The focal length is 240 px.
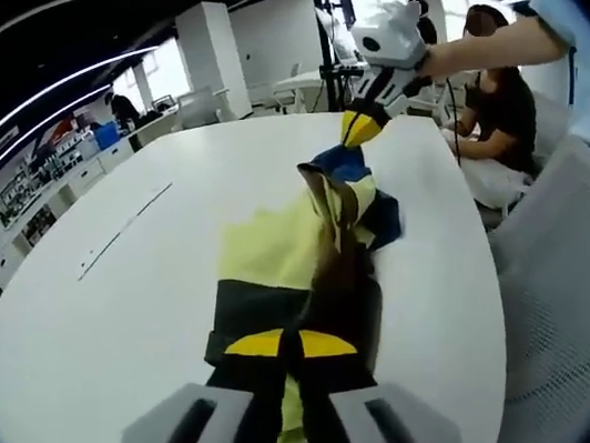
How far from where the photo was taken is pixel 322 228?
0.182 m

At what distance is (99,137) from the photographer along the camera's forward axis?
1684 mm

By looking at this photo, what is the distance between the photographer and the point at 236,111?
153.11 inches

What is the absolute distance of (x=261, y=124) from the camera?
68.9 cm

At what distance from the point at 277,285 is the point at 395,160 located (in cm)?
33.1

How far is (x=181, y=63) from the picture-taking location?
3.883m

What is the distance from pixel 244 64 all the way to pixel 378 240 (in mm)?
5299

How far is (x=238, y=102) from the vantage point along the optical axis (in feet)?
12.813

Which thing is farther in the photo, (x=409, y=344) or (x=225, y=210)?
(x=225, y=210)

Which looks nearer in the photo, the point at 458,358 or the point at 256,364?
the point at 256,364

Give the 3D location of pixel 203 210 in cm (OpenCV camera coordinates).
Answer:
(-14.4, -1.8, 35.0)

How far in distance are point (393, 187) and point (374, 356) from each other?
0.240 m

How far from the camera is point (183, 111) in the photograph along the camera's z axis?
7.802 ft

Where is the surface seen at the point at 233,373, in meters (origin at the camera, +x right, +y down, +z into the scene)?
(-0.022, 0.056, 0.071)

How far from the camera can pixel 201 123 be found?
2.421 metres

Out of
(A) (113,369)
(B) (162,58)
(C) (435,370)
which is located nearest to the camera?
(C) (435,370)

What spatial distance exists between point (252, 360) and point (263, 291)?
7.3cm

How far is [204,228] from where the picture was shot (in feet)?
1.026

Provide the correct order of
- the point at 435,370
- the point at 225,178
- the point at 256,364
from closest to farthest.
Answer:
the point at 256,364 → the point at 435,370 → the point at 225,178

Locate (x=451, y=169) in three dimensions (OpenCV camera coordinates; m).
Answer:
(0.274, -0.094, 0.335)

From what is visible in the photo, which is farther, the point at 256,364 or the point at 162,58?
the point at 162,58

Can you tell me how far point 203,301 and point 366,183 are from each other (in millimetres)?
211

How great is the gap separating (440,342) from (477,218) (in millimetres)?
186
